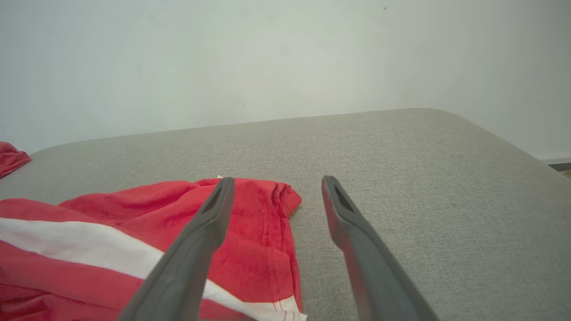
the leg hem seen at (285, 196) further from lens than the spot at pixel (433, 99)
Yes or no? no
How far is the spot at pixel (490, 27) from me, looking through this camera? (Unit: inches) roughly 19.9 in
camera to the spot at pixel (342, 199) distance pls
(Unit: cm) roughly 9.5 cm
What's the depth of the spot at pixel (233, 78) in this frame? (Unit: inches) roughly 23.6 in
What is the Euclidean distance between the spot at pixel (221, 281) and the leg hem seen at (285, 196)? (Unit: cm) roughly 10.3 cm
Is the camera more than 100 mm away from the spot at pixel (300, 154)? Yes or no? yes
